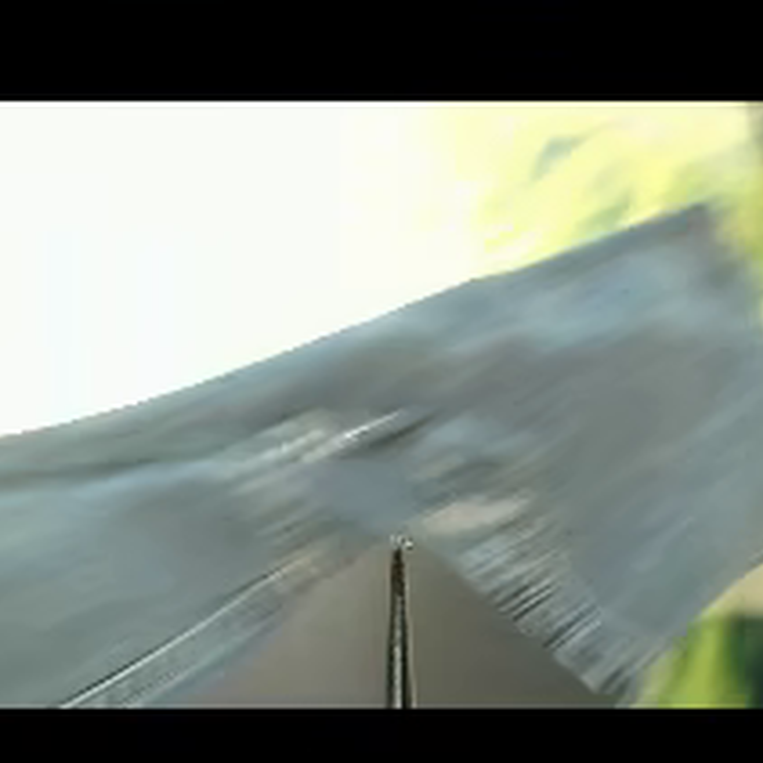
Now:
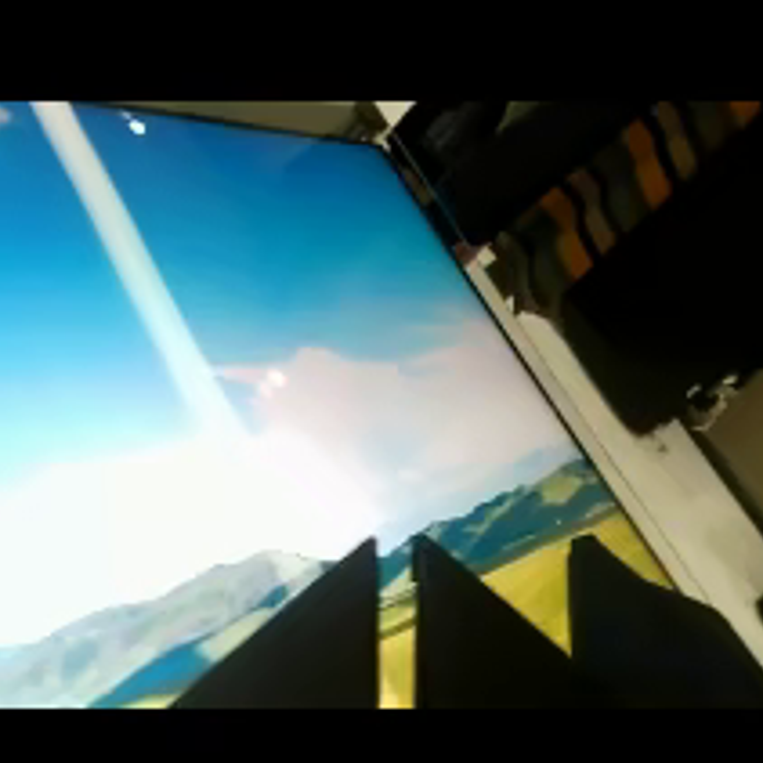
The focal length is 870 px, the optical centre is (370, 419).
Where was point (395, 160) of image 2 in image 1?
out of view
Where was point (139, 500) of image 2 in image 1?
[421, 189]
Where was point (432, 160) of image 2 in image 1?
out of view
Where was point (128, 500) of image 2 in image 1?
[410, 186]
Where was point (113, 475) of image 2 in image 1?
[398, 151]
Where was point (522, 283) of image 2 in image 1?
out of view
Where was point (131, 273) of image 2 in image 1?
out of view
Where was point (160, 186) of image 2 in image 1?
out of view
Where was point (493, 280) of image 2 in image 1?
out of view
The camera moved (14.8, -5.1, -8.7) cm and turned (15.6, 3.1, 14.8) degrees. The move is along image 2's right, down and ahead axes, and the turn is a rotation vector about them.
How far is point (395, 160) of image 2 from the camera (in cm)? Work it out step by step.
Match in image 1: out of view, so can't triangulate
Depth by eye ~ 119.1 cm
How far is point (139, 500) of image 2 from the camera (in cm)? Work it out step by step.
Match in image 1: (421, 189)
Lens distortion: small
Without the rotation = (421, 189) rotated by (-15.6, -3.1, -14.8) degrees = (345, 429)
Shift in x = 345 - 139 = 206 px
Pixels from centre = 345 - 370 = -25 px
Depth = (focal length * move right - pixels from centre * move ahead) / shift = (870 * 14.8 - (-25) * (-8.7)) / 206 = (12876 - 217.5) / 206 = 12658.5 / 206 = 61.4 cm
